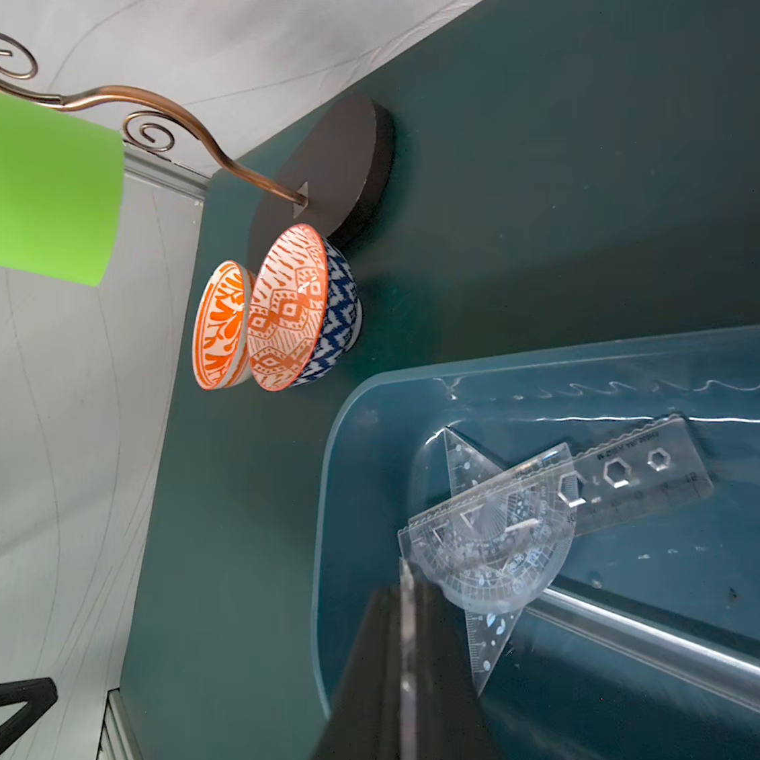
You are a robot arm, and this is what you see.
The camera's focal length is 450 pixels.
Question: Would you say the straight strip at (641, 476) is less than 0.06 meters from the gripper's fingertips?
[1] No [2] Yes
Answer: 1

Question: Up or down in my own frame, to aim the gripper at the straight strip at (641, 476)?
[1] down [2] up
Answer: 1

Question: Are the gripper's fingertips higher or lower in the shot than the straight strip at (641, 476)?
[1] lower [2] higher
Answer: 1

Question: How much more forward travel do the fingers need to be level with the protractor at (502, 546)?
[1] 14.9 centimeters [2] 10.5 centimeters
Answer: 2

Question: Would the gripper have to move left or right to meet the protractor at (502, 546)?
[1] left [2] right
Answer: 2

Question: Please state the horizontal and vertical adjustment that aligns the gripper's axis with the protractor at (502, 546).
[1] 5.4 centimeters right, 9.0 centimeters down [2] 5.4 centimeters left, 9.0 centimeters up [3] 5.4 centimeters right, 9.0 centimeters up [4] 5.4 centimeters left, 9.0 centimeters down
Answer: 1

